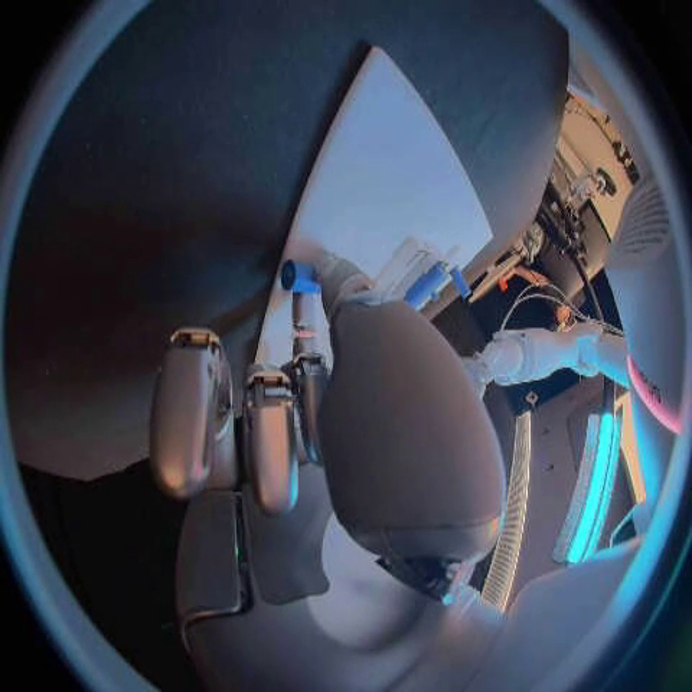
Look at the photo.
Query: What's the depth of the spot at <480, 175> in this frame?
Result: 124mm
Query: How far into the scene is the spot at <304, 242>, counting from the camera?
Result: 105mm
Query: Between the spot at <428, 281> and the spot at <480, 175>, how far is it?
Result: 103mm
Query: By what amount is the spot at <374, 169> deeper than the spot at <180, 232>?
Result: 25mm
Query: Identify whichever of the spot at <255, 268> and the spot at <428, 281> lies farther from the camera.
Result: the spot at <428, 281>
Query: Depth to the spot at <440, 167>, please.
Result: 103mm
Query: Based on this photo, what's the distance between the spot at <440, 167> and the spot at <180, 232>?
Result: 155mm
